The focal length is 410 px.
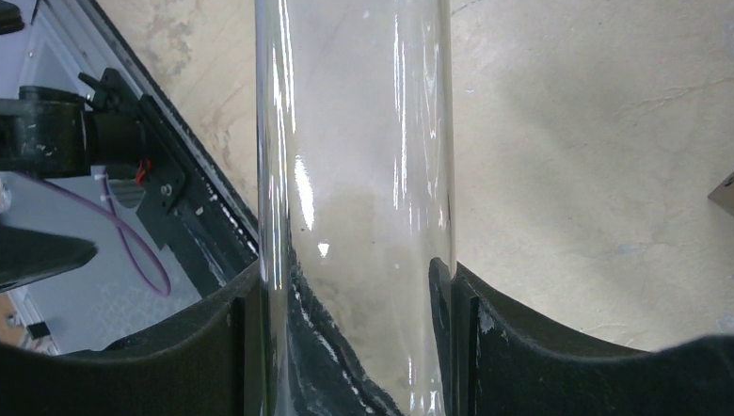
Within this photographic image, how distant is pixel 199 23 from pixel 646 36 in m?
0.41

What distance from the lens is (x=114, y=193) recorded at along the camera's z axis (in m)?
0.55

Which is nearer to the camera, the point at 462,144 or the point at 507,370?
the point at 507,370

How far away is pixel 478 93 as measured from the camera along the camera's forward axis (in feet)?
1.00

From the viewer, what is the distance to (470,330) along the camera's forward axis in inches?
3.72

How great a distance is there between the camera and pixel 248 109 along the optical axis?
421mm

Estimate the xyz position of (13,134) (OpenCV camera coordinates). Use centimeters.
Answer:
(-32.9, -6.9, 37.4)

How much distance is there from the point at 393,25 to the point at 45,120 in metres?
0.41

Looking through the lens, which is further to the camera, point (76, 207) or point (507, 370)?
point (76, 207)

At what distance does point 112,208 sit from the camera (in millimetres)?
560

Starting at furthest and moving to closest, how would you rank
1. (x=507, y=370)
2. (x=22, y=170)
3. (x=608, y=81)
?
1. (x=22, y=170)
2. (x=608, y=81)
3. (x=507, y=370)

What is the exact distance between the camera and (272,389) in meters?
0.12

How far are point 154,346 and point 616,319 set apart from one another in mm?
298

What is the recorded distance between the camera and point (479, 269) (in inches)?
12.60

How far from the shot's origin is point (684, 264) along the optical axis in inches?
9.98

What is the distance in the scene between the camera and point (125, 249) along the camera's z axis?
55.6 centimetres

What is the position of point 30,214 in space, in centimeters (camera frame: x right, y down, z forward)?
(-57.9, 1.1, 68.7)

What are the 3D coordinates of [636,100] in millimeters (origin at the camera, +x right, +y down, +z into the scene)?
(169, -67, 257)

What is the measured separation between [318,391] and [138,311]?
1.763 feet

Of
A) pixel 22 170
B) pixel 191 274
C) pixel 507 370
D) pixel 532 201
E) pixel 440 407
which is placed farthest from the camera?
pixel 191 274

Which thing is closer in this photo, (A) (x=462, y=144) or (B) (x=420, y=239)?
(B) (x=420, y=239)

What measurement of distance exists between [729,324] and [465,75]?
0.764 feet

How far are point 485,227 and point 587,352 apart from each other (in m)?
0.26
